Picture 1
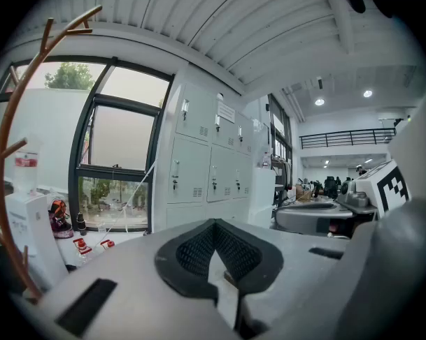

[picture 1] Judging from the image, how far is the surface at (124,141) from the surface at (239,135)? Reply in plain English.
The 3D distance between the surface at (124,141) and the surface at (239,135) comes to 1342 mm.
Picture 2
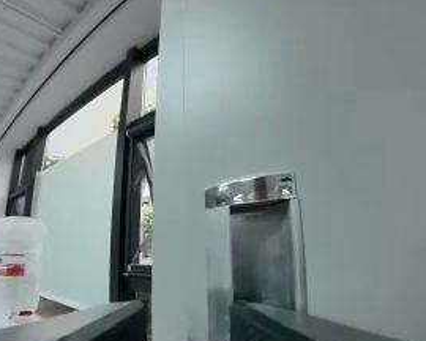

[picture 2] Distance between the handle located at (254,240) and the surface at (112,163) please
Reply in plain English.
Measured point to point, the handle located at (254,240) and the surface at (112,163) are 1523 mm apart.
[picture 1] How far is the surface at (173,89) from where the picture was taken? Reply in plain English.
Measured from the camera, the surface at (173,89) is 1053 mm away.
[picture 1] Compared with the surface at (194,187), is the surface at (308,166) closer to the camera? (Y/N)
N
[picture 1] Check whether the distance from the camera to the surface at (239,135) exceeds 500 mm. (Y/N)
Y
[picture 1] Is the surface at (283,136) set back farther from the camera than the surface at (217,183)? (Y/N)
Y
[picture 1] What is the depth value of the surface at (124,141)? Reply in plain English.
The distance from the camera to the surface at (124,141) is 1046 mm.
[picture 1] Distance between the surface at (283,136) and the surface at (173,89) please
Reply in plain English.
As the crow flies, the surface at (283,136) to the surface at (173,89) is 4446 mm.
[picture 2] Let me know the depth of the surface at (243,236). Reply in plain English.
The distance from the camera to the surface at (243,236) is 105 mm.
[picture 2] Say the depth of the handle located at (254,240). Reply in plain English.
The camera sees the handle located at (254,240) at a depth of 102 mm.
